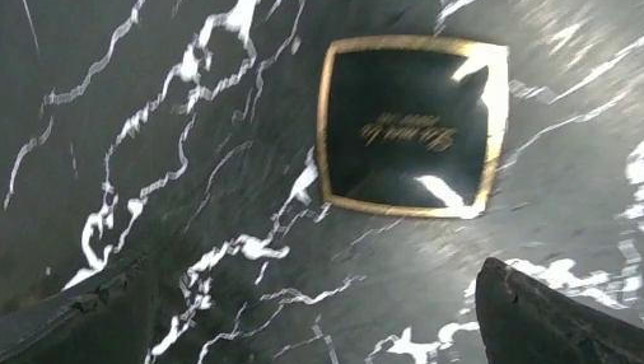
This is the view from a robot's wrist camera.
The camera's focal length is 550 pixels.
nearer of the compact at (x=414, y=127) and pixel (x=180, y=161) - The compact at (x=414, y=127)
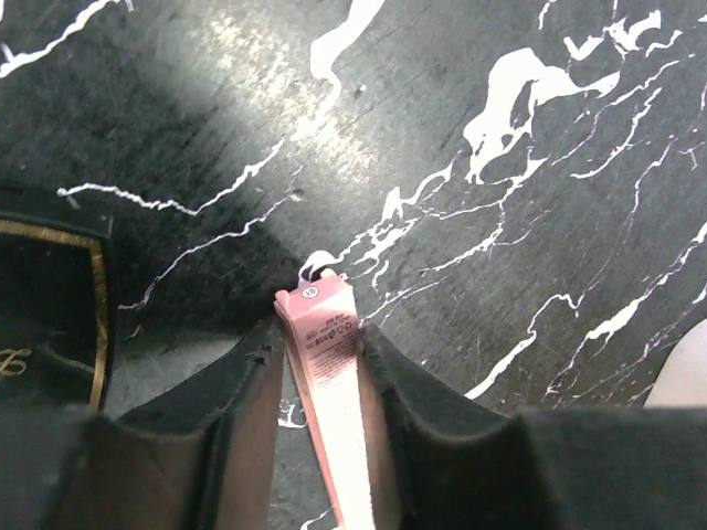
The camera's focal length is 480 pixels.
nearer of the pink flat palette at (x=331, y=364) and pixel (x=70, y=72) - Pixel (x=70, y=72)
